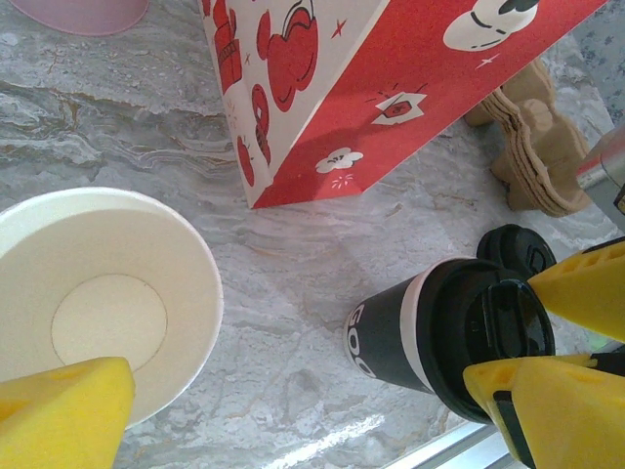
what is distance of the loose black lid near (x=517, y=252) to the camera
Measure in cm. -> 36.4cm
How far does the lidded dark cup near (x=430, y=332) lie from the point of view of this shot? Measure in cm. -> 19.8cm
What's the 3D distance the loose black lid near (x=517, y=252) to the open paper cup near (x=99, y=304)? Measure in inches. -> 13.8in
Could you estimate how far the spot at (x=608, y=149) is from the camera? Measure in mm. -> 119mm
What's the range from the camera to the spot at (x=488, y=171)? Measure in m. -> 0.436m
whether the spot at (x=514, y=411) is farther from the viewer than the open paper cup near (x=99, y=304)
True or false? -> False
